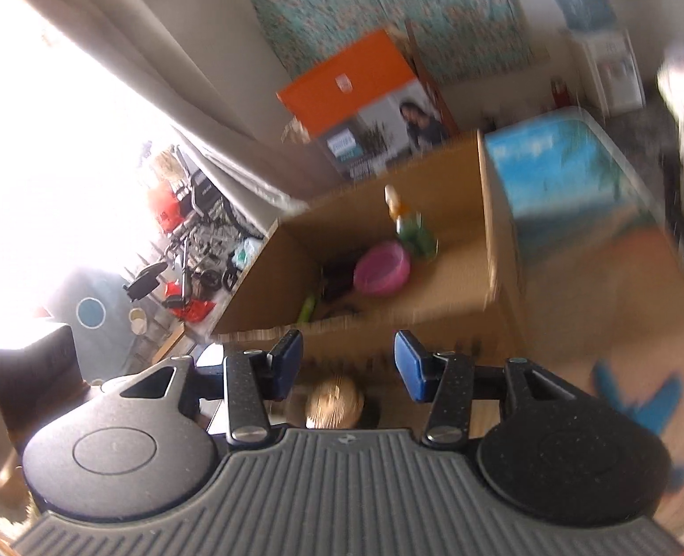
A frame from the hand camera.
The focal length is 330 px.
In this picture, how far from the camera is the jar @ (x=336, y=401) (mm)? around 280 millimeters
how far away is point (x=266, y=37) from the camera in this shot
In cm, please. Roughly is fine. around 150 centimeters
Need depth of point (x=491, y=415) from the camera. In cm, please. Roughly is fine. around 22 centimeters
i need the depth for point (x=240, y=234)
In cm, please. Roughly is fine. around 196 centimeters
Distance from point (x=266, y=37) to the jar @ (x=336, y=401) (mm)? around 1969 millimeters
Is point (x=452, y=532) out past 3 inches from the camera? no
